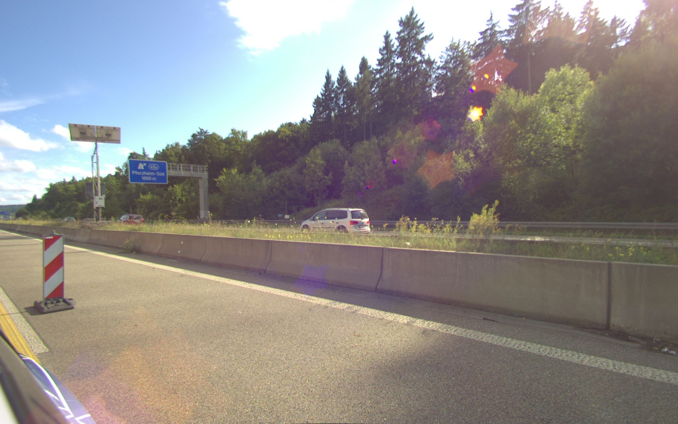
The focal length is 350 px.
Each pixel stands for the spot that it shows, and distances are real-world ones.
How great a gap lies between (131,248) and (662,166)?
87.4 ft

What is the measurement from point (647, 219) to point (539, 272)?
850 inches

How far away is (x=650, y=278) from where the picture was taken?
423cm

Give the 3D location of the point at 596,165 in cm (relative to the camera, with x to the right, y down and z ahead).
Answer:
(1623, -269, 2172)

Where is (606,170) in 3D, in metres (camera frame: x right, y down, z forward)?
(16.05, -2.29, 20.72)

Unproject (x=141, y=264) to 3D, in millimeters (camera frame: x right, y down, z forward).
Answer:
(-6184, 1676, 11298)

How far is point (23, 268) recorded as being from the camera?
10.9 metres

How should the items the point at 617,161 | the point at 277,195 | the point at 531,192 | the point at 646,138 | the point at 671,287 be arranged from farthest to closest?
the point at 277,195
the point at 531,192
the point at 617,161
the point at 646,138
the point at 671,287

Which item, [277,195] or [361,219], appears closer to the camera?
[361,219]

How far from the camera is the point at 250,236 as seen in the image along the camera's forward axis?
10.3 meters

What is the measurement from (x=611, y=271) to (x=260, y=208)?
4332 centimetres

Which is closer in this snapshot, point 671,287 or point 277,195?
point 671,287

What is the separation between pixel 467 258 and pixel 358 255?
2226 millimetres

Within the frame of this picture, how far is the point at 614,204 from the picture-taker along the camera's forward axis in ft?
71.0

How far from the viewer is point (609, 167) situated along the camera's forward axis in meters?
20.6

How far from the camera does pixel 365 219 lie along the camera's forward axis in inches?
681

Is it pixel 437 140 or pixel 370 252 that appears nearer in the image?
pixel 370 252

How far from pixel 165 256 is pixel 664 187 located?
25453mm

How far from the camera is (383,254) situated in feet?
22.3

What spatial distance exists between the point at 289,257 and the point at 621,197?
2238 centimetres

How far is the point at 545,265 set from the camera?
4978 millimetres

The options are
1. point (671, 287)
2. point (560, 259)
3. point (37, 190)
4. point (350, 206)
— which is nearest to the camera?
point (671, 287)

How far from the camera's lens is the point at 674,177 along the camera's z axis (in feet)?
70.6
